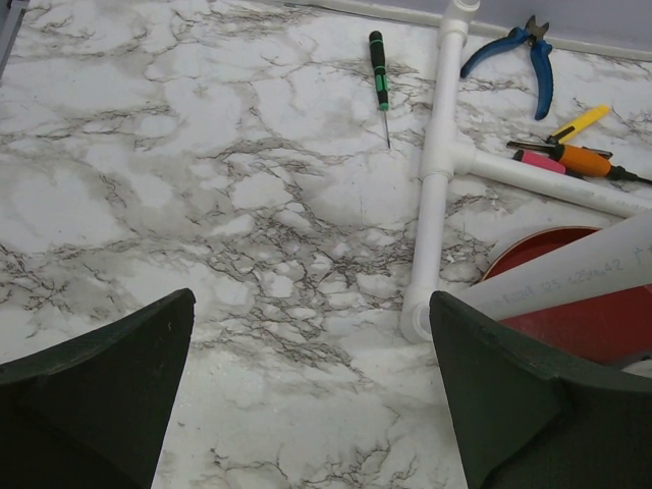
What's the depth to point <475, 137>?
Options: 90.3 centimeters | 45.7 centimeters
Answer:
45.7 centimeters
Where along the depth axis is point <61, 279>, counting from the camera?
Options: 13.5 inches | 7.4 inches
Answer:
13.5 inches
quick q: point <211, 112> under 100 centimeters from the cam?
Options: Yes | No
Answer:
Yes
